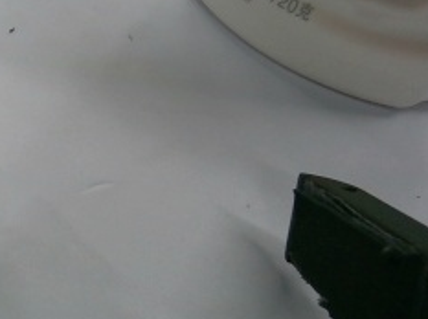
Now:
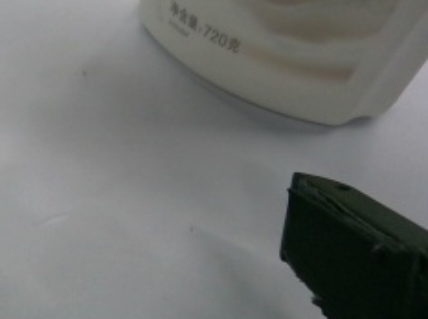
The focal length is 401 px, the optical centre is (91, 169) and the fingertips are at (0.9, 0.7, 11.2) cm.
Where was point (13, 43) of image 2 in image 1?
[53, 0]
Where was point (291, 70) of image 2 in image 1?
[367, 41]
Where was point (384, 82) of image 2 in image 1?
out of view
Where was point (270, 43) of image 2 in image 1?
[350, 8]
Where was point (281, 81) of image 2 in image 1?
[353, 54]
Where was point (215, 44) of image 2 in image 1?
[283, 11]
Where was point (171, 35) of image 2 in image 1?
[229, 2]
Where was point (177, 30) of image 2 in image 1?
out of view
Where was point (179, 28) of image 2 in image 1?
out of view
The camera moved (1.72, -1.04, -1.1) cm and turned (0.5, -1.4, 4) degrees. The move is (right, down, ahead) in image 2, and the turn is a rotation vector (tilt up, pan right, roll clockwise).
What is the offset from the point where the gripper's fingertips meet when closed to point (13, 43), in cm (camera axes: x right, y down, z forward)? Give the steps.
Match in image 1: (53, 0)
Lens distortion: small
Corrected for the turn = (53, 0) rotated by (-0.5, 1.4, -4) degrees = (51, 7)
Shift in x = 51 − 13 = 38 px
Pixels from centre = 51 − 91 = -40 px
Depth = (focal length × move right − pixels from centre × move ahead) ÷ shift = (401 × 1.72 − (-40) × (-1.1)) ÷ 38 = (689.72 − 44) ÷ 38 = 645.72 ÷ 38 = 17.0 cm
Right of the camera = (x − centre x) × depth ÷ focal length = (13 − 91) × 17.0 ÷ 401 = -3.3 cm
Down from the camera = (y − centre y) × depth ÷ focal length = (43 − 169) × 17.0 ÷ 401 = -5.3 cm
From the fingertips = (right, down, depth) − fingertips = (-3.3, -5.3, 17.0) − (0.9, 0.7, 11.2) = (-4.2, -6.0, 5.8) cm
Between the fingers? no
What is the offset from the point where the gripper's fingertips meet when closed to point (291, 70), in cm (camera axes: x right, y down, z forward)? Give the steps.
Match in image 1: (367, 41)
Lens distortion: small
Corrected for the turn = (367, 41) rotated by (-0.5, 1.4, -4) degrees = (371, 23)
Shift in x = 371 − 291 = 80 px
Pixels from centre = 371 − 91 = 280 px
Depth = (focal length × move right − pixels from centre × move ahead) ÷ shift = (401 × 1.72 − 280 × (-1.1)) ÷ 80 = (689.72 − (-308)) ÷ 80 = 997.72 ÷ 80 = 12.5 cm
Right of the camera = (x − centre x) × depth ÷ focal length = (291 − 91) × 12.5 ÷ 401 = 6.2 cm
Down from the camera = (y − centre y) × depth ÷ focal length = (70 − 169) × 12.5 ÷ 401 = -3.1 cm
From the fingertips = (right, down, depth) − fingertips = (6.2, -3.1, 12.5) − (0.9, 0.7, 11.2) = (5.3, -3.8, 1.3) cm
Between the fingers? no
